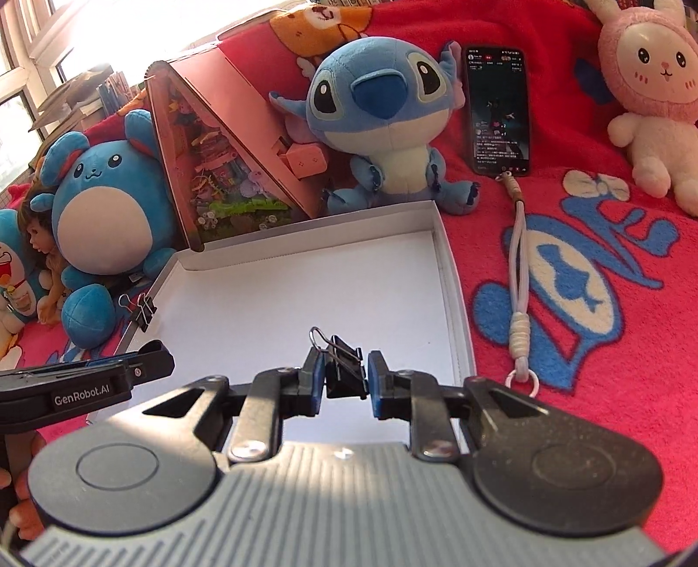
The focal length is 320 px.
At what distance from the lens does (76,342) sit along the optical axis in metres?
0.298

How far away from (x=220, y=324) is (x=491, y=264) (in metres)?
0.251

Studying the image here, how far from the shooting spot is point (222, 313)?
11.94 inches

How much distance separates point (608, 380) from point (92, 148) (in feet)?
1.947

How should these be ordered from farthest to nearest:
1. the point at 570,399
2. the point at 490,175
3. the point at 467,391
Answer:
the point at 490,175, the point at 570,399, the point at 467,391

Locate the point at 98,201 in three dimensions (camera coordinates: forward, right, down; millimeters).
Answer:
(304, -299, -93)

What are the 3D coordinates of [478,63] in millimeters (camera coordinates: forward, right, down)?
(302, 159, -255)

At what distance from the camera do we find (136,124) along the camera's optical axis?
0.303 metres

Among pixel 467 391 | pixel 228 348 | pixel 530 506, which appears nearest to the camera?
pixel 530 506

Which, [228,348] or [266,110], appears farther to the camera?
[266,110]

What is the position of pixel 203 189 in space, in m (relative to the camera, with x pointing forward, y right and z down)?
(0.352, -0.167, -0.104)

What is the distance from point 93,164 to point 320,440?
0.408 meters

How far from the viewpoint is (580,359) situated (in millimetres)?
174

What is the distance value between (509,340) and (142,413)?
0.694 ft

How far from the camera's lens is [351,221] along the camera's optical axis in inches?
12.20

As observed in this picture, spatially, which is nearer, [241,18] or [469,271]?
[469,271]

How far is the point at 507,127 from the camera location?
330mm

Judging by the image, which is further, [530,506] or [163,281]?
[163,281]

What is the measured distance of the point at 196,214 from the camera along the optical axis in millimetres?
371

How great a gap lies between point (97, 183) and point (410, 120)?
366 millimetres

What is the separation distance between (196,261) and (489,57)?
43.3 cm

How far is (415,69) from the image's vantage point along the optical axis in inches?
9.60

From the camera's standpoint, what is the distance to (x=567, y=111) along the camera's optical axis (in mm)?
305
